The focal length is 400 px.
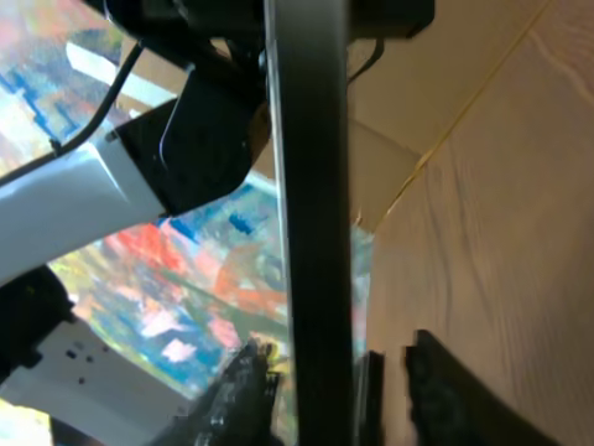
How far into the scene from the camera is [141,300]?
122.8cm

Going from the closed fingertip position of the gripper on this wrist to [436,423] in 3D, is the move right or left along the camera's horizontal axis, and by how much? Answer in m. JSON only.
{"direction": "right", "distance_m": 0.016}

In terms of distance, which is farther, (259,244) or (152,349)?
(152,349)

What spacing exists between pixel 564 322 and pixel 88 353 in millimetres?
377

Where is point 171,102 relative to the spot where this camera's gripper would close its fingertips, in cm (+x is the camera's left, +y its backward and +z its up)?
(7.0, -11.6, 9.7)

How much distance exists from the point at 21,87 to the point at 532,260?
1018mm

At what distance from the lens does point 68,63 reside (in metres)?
0.835

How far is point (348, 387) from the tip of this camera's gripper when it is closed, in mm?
27

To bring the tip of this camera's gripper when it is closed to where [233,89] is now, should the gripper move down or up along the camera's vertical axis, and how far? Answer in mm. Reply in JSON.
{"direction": "up", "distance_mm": 101}

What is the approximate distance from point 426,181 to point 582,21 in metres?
0.328

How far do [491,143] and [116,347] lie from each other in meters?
1.341

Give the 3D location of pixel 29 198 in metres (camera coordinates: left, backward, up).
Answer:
(0.155, -0.241, 0.014)

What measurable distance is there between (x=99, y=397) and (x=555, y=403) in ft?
1.117

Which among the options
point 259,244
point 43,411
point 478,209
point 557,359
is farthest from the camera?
point 259,244

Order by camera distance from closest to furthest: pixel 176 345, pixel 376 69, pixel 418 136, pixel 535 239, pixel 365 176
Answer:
pixel 535 239 → pixel 376 69 → pixel 418 136 → pixel 365 176 → pixel 176 345

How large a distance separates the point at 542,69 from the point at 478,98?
0.167 metres

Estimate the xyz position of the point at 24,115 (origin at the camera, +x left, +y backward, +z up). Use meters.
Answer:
(0.605, -0.925, 0.239)

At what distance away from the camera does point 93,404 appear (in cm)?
32.4

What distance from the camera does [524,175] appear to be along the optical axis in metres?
0.424

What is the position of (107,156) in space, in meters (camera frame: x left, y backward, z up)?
(0.102, -0.222, 0.036)

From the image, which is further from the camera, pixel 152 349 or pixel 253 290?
pixel 152 349

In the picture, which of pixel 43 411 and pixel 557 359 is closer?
pixel 557 359

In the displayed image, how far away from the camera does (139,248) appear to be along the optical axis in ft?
3.616

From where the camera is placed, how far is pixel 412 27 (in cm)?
12.2

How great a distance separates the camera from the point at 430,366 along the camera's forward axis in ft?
0.242

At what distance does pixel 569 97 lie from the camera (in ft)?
1.335

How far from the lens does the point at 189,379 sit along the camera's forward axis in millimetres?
1436
